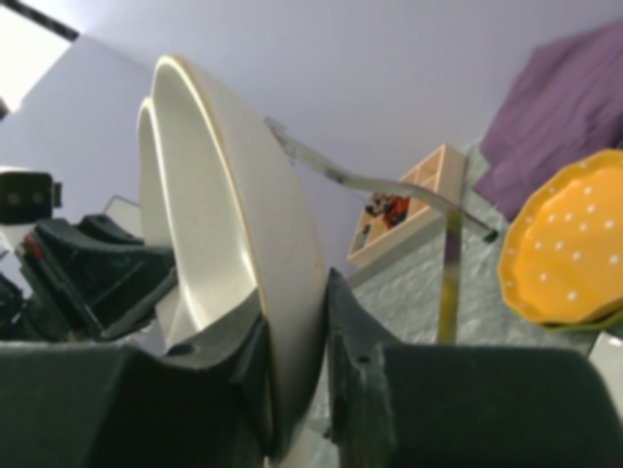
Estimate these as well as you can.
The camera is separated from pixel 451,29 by 0.603 meters.
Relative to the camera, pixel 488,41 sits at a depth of 0.595 meters.
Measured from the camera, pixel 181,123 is 0.194 meters away.
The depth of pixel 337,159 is 1.004 meters.
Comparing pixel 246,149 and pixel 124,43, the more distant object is pixel 124,43.
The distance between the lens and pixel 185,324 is 0.247 meters.
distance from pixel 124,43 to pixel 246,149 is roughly 1.047 meters
